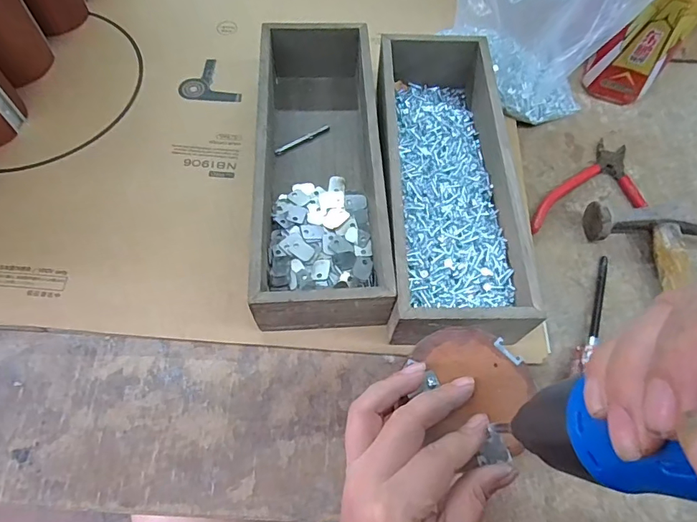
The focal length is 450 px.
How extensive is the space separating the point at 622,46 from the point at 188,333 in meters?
0.48

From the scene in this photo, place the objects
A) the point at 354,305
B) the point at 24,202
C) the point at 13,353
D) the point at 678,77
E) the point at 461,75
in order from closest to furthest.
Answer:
the point at 354,305 → the point at 13,353 → the point at 24,202 → the point at 461,75 → the point at 678,77

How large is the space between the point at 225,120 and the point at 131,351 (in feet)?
0.78

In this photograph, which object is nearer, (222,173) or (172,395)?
(172,395)

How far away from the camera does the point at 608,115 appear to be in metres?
0.49

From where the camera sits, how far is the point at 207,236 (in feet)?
1.30

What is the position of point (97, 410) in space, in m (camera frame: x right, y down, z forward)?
(-0.187, 0.111, 0.338)

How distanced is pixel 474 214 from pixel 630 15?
210mm

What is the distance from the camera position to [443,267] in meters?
0.35

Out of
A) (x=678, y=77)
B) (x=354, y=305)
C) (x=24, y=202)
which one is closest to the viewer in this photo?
(x=354, y=305)

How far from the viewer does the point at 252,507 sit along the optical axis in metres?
0.31

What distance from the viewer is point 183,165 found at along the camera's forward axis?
1.404 feet

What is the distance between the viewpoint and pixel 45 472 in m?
0.32

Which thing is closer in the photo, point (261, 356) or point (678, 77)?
point (261, 356)

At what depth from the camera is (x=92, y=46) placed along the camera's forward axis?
1.624 ft

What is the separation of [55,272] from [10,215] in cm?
7.8

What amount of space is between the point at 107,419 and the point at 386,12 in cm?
54.0

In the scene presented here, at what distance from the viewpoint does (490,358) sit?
26.9cm

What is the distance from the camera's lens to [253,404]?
1.127ft

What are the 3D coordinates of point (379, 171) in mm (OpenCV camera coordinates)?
(24, -70, 354)

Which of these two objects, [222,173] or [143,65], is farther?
[143,65]

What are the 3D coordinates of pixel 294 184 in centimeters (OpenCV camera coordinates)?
(-4.9, -7.0, 41.4)

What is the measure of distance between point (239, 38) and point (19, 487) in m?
0.47
